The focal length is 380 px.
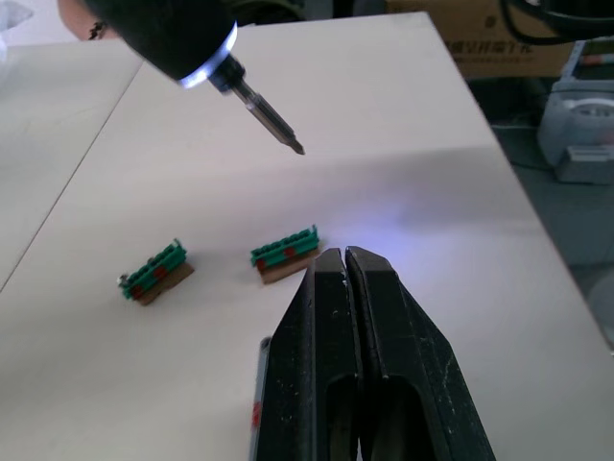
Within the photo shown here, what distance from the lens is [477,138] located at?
327mm

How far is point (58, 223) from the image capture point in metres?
0.309

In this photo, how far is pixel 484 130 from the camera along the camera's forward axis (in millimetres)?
334

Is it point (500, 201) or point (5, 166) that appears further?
point (5, 166)

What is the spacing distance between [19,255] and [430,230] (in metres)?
0.314

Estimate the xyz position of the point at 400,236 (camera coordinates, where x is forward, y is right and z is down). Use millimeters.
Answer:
(265, 66, 5)

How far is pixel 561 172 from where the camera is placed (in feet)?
3.735

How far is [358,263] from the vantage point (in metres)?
0.080

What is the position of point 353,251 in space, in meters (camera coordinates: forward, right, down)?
(0.087, 0.011, 0.005)

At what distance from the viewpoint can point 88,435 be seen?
0.197m

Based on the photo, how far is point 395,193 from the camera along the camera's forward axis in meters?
0.293

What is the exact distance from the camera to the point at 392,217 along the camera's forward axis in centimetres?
27.7

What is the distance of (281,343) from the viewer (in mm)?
65

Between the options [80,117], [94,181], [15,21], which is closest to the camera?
[94,181]

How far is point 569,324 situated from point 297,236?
169 millimetres

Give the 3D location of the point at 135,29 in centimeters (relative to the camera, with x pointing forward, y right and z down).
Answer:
(12.2, -5.7, -6.6)

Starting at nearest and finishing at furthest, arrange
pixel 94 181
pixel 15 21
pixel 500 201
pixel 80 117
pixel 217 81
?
pixel 217 81 → pixel 500 201 → pixel 94 181 → pixel 80 117 → pixel 15 21

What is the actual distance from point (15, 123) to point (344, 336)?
51.4cm

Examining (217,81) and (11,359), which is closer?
(217,81)

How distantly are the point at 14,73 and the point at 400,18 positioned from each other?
0.539 meters

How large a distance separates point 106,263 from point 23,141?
230mm

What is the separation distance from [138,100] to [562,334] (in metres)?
0.452

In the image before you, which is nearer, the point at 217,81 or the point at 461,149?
the point at 217,81
